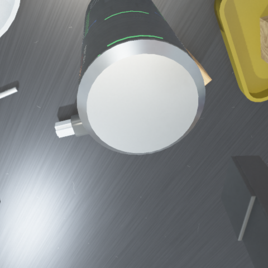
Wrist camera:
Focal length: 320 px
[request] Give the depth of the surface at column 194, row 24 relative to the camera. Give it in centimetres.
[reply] 24.8cm
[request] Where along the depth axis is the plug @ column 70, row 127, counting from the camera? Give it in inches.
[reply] 10.8in
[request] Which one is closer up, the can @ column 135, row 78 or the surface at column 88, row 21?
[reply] The can @ column 135, row 78
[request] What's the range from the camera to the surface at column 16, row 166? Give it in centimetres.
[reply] 30.5cm
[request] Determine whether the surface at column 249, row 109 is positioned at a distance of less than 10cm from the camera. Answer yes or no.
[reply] No
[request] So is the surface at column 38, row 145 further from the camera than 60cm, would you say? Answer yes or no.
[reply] No
